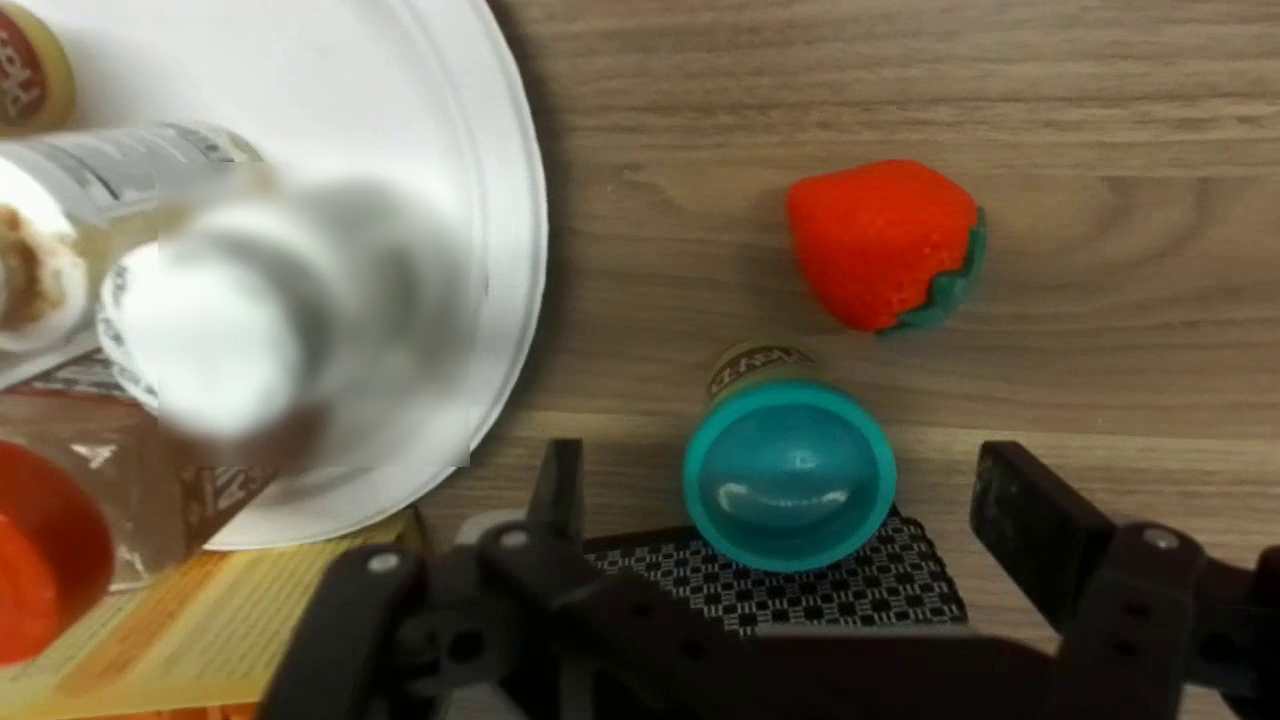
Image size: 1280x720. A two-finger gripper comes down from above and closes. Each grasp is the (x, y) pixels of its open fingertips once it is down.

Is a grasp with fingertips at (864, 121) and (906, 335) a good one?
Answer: Yes

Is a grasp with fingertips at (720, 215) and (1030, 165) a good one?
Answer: Yes

